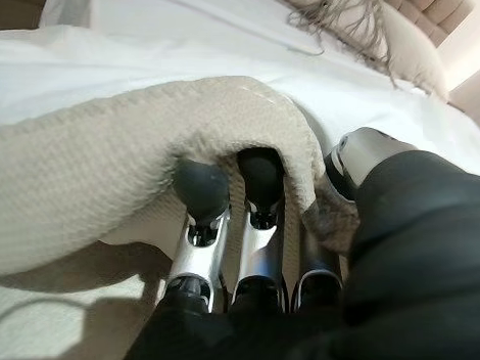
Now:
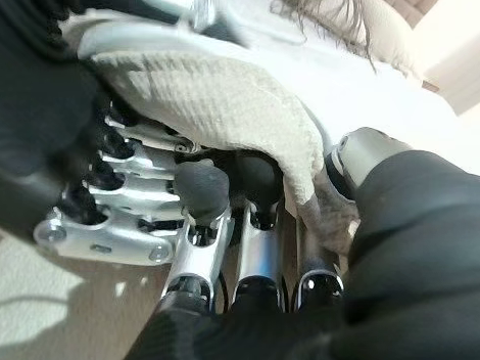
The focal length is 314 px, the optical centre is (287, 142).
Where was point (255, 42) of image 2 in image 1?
[268, 50]
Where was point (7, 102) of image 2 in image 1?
out of view
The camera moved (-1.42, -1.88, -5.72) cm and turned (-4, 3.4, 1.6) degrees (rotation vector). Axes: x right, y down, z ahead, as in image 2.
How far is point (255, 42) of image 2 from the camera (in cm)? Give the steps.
In image 1: (268, 50)
Lens distortion: small
With the camera's turn undone = (268, 50) rotated by (4, -3.4, -1.6) degrees = (246, 26)
Disparity in y = 26 − 42 = -16 px
Pixels from centre = 26 − 142 = -116 px
Depth = (focal length × move down − pixels from centre × move ahead) / disparity = (314 × (-1.88) − (-116) × (-5.72)) / (-16) = (-590.32 − 663.52) / (-16) = -1253.84 / (-16) = 78.4 cm
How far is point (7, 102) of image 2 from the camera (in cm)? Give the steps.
In image 1: out of view, so can't triangulate
Estimated depth ≈ 7.1 cm
